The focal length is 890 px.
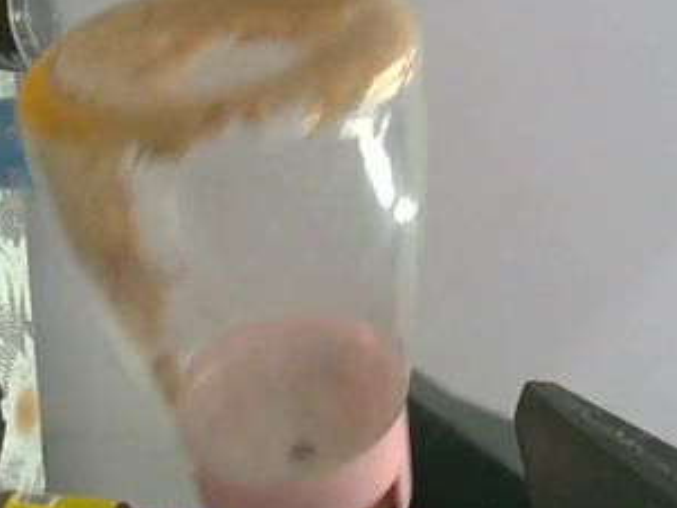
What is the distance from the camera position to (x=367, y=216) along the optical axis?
123 millimetres

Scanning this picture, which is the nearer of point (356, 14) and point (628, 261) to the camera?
point (356, 14)

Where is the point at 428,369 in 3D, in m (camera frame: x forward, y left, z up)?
(0.735, -0.073, -0.096)

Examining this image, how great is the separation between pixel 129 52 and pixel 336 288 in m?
0.047

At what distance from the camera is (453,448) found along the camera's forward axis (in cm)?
22.1

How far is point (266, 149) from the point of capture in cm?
11.4

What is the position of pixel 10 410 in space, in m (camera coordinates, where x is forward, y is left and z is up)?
(0.682, 0.263, -0.125)

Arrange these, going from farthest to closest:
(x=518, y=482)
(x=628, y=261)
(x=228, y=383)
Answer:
(x=628, y=261), (x=518, y=482), (x=228, y=383)

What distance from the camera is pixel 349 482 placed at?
161mm

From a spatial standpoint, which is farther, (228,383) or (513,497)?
(513,497)

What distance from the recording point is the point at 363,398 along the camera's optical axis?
146 millimetres

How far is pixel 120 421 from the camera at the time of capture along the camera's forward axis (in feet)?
2.567

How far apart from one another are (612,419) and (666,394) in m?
0.641

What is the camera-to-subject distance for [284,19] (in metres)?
0.135

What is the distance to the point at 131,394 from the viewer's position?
2.551 ft

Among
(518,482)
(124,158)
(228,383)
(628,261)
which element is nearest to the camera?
(124,158)

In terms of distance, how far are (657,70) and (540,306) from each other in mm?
199

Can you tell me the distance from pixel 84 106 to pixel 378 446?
0.080 metres

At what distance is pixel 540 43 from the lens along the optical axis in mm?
701

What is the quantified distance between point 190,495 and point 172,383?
0.690 metres

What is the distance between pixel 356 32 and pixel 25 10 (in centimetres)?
36.4

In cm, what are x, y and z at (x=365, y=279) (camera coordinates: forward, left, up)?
(12.9, -0.4, -0.4)

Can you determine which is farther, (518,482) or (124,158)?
(518,482)
